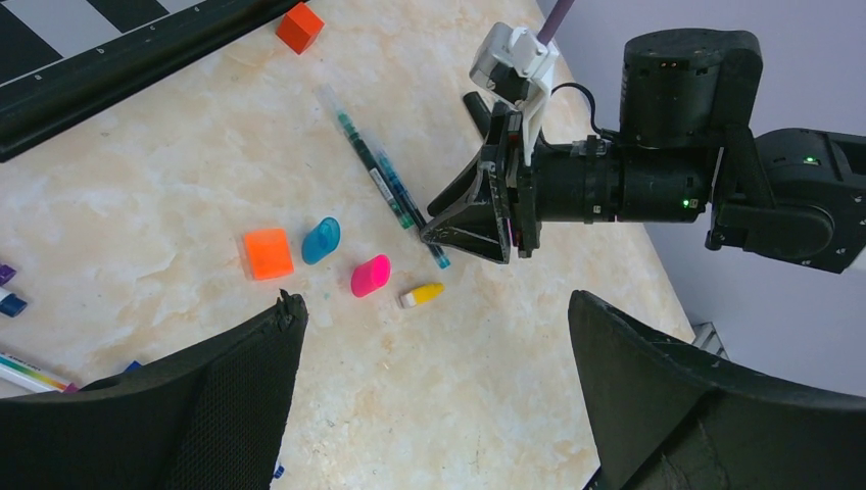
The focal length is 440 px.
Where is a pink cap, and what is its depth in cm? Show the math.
Pixel: (371, 276)
Edges: (352, 287), (389, 265)
Apparent size = √((389 - 352)² + (287 - 265)²) = 43 px
Actual size ≈ 3.3 cm
Distance = focal length × actual size / apparent size = 440 × 3.3 / 43 = 33.8 cm
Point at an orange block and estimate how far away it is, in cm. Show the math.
Pixel: (266, 242)
Edges: (263, 230), (274, 276)
Apparent size = √((274 - 263)² + (276 - 230)²) = 47 px
Actual size ≈ 3.2 cm
Distance = focal length × actual size / apparent size = 440 × 3.2 / 47 = 30.0 cm
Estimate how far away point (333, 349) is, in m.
0.310
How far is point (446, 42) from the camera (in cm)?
52.4
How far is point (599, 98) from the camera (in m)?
0.751
